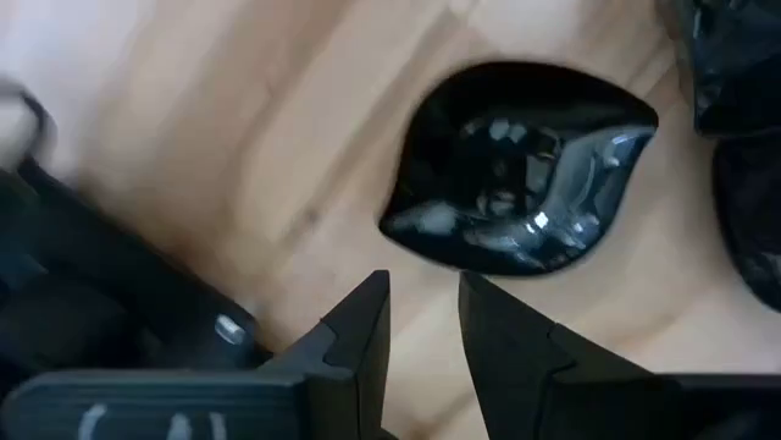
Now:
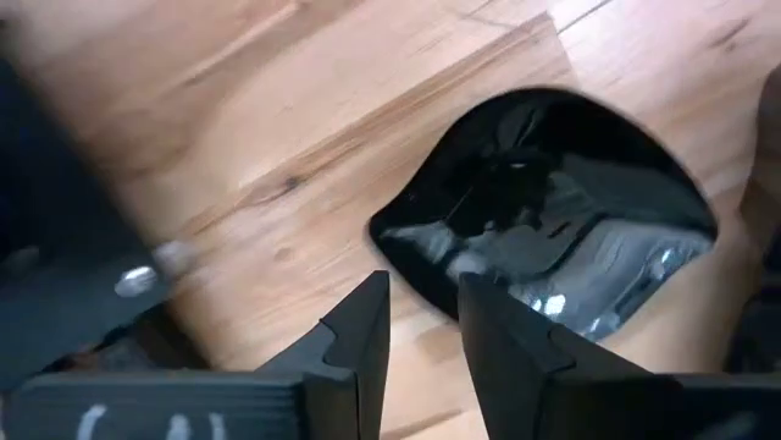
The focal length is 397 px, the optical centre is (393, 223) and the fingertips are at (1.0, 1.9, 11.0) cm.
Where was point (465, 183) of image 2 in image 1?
[446, 160]
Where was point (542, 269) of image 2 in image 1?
[534, 206]
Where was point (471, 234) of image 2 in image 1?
[468, 200]
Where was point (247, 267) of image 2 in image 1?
[308, 295]
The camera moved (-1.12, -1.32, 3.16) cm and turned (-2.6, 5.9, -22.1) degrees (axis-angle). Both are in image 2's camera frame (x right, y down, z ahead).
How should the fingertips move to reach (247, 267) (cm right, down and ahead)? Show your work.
Same point in image 1: (308, 295)
Lens distortion: small
Corrected for the turn = (308, 295) rotated by (2.6, -5.9, 22.1) degrees = (247, 233)
Shift in y = 233 - 267 = -34 px
Pixels from centre = 233 - 223 = 10 px
Depth = (focal length * move down - pixels from centre * move ahead) / shift = (397 * (-1.32) - 10 * 3.16) / (-34) = (-524.04 - 31.6) / (-34) = -555.64 / (-34) = 16.3 cm
Right of the camera = (x - centre x) * depth / focal length = (247 - 393) * 16.3 / 397 = -6.0 cm
Down from the camera = (y - centre y) * depth / focal length = (267 - 223) * 16.3 / 397 = 1.8 cm
From the fingertips = (right, down, depth) - fingertips = (-6.0, 1.8, 16.3) - (1.0, 1.9, 11.0) = (-7.0, -0.1, 5.3) cm
Would closing now pinch that exact spot? no
